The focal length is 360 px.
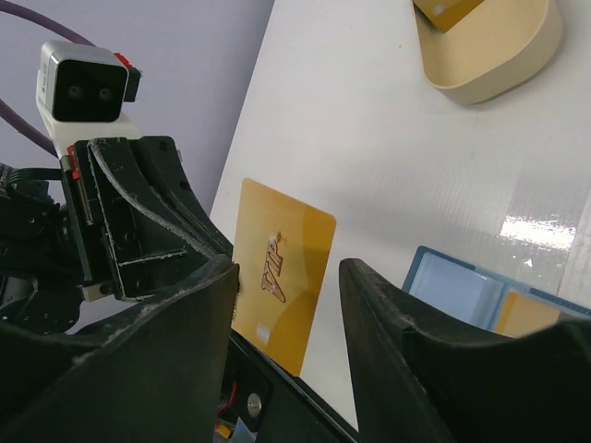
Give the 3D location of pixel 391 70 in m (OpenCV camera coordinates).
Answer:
(0.115, -0.172, 0.419)

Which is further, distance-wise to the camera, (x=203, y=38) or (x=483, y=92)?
(x=203, y=38)

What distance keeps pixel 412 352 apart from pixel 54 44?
253 millimetres

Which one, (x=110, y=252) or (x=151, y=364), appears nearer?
(x=151, y=364)

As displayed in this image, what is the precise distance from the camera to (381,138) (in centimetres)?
40.8

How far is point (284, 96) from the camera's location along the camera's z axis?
23.37 inches

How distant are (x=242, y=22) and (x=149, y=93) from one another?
0.815ft

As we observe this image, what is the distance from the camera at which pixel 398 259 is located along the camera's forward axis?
355 mm

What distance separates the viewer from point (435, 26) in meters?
0.363

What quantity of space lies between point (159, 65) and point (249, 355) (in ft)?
1.768

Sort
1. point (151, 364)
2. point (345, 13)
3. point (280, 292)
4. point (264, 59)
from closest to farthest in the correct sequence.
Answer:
point (151, 364), point (280, 292), point (345, 13), point (264, 59)

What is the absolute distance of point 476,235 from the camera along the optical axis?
30.1 cm

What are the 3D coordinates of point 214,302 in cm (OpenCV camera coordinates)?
(-2.4, 2.5, 10.9)

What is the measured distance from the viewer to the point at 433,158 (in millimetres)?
350

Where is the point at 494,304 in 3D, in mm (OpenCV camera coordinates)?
(153, 65, 273)

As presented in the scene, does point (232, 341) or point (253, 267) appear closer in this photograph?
point (253, 267)

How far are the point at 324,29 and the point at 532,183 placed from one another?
0.400m

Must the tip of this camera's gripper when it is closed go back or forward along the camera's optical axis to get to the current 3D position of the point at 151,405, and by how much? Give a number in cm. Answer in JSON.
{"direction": "back", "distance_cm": 8.5}

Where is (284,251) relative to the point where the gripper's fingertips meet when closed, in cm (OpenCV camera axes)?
(-0.1, -0.4, 1.5)

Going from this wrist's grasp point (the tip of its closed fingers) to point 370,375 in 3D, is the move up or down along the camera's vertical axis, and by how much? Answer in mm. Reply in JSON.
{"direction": "down", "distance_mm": 22}

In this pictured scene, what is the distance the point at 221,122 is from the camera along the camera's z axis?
2.488ft

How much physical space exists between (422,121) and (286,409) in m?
0.359

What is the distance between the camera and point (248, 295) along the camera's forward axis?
0.183m

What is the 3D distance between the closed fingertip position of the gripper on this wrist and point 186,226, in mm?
81

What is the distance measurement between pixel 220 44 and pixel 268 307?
0.690 meters

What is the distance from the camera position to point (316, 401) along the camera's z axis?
0.397 metres

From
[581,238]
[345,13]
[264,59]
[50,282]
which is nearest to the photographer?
[581,238]
